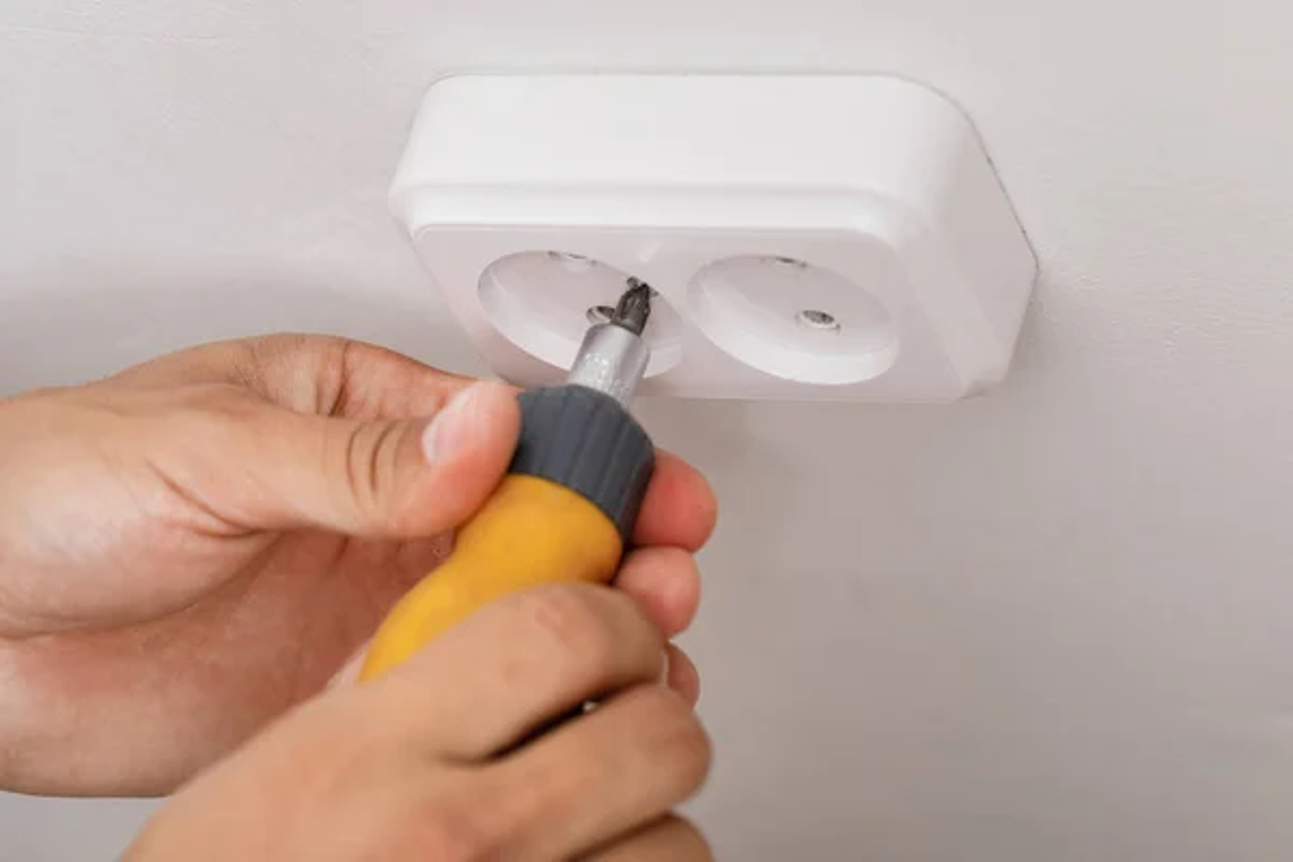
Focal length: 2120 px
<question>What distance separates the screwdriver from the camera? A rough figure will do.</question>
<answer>Roughly 14 in</answer>
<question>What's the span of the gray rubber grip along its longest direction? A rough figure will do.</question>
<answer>Roughly 1 in</answer>
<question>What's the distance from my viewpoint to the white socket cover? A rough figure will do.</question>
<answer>Roughly 14 in</answer>
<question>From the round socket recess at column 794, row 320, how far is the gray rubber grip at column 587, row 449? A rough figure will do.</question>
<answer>Roughly 2 in</answer>
